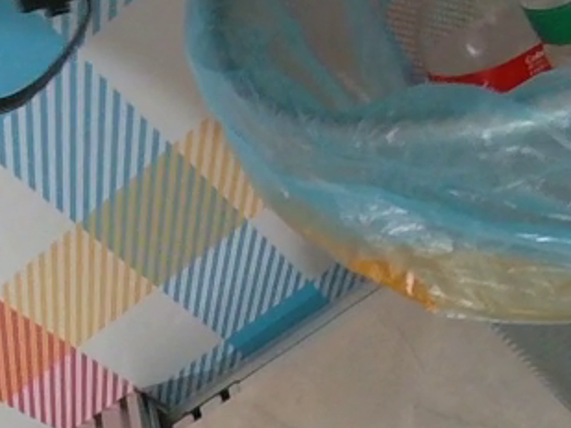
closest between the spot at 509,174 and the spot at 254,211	The spot at 509,174
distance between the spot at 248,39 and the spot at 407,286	9.5 cm
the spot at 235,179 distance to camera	51.0 cm
